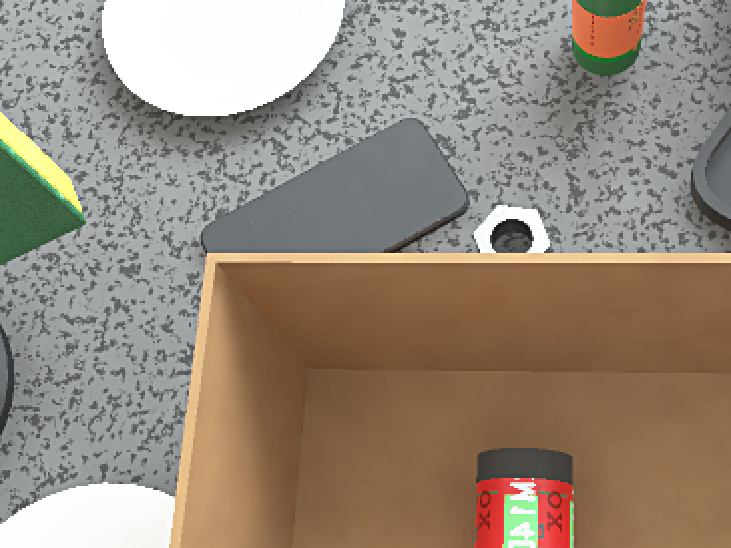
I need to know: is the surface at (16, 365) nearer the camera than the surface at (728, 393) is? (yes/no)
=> no
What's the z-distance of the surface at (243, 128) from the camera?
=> 67.6 centimeters
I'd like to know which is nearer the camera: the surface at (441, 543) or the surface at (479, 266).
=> the surface at (479, 266)
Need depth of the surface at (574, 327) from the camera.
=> 50.5 centimeters
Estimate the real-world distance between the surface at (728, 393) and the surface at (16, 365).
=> 41.0 centimeters
